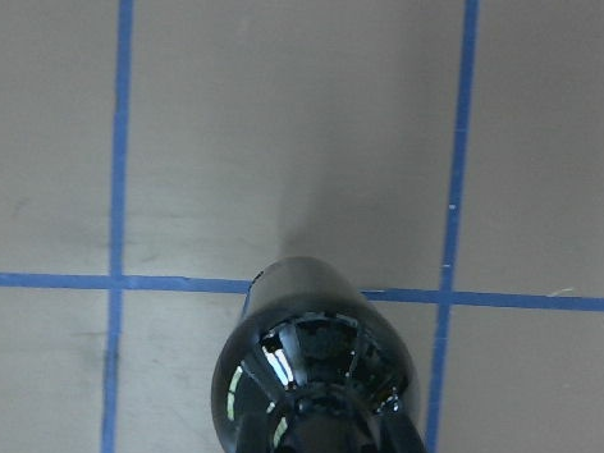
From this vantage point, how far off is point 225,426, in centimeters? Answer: 19.0 cm.
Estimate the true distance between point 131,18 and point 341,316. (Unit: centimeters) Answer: 31.7 cm.
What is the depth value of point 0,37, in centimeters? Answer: 41.1 cm.
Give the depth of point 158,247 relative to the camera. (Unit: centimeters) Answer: 43.0 cm.
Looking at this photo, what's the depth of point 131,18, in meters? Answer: 0.416 m.
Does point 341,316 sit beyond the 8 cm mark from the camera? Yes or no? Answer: Yes.
